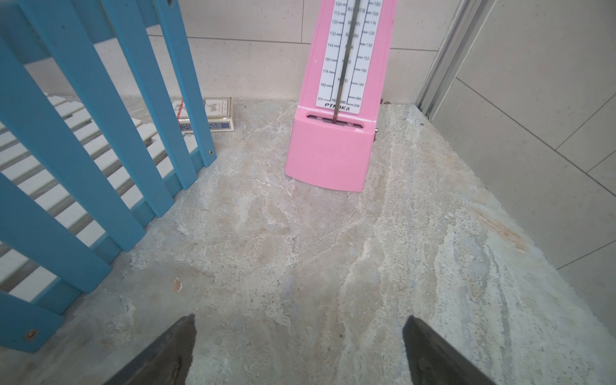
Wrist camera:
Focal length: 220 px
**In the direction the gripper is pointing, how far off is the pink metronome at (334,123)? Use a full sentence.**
Counting only the direction the gripper points, the pink metronome at (334,123) is ahead of the jaw tips by 15.3 cm.

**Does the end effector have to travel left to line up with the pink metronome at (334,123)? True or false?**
false

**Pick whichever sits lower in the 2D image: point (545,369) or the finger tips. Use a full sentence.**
In the 2D image, point (545,369) appears lower than the finger tips.

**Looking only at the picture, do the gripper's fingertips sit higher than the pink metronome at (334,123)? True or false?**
False.

